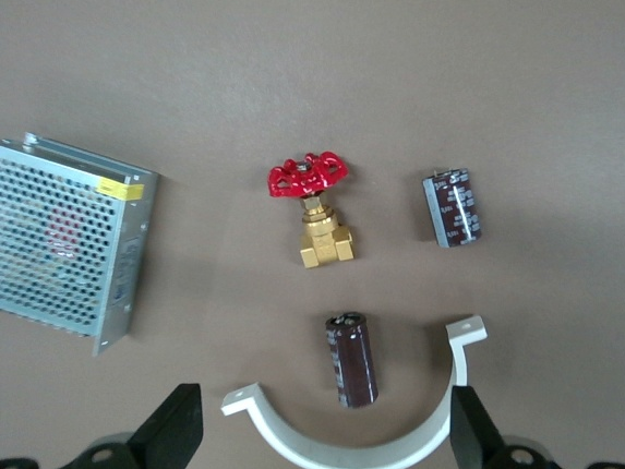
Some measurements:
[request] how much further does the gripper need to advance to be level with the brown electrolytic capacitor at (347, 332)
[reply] Approximately 13 centimetres.
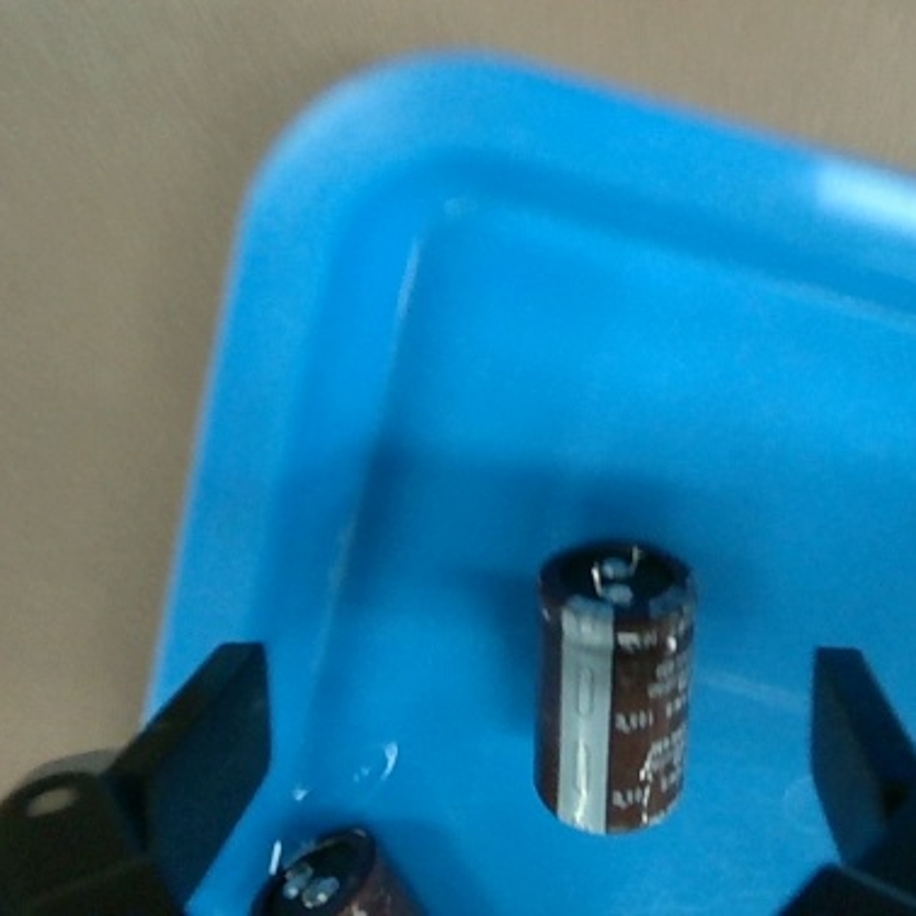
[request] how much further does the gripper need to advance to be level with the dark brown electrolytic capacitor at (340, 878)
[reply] Approximately 2 centimetres.
